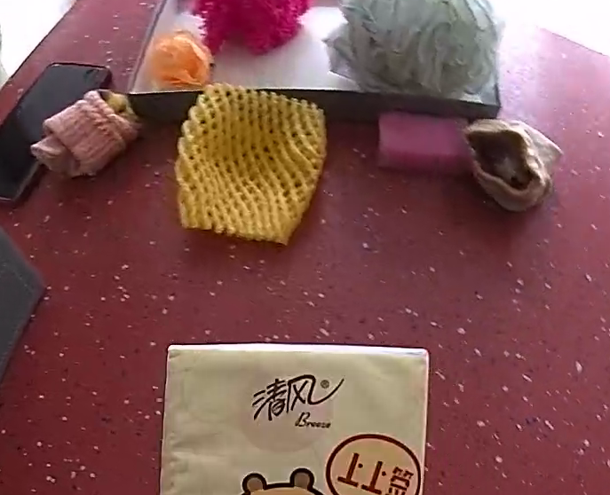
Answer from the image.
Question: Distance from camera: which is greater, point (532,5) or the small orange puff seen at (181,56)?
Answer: Point (532,5)

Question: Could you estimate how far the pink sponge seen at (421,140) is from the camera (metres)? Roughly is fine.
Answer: About 0.39 m

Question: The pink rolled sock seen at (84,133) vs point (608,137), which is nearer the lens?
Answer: The pink rolled sock seen at (84,133)

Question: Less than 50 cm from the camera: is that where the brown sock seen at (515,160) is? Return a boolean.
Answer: True

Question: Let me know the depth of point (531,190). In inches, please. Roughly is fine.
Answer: About 14 in

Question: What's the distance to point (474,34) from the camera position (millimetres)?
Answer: About 354 mm

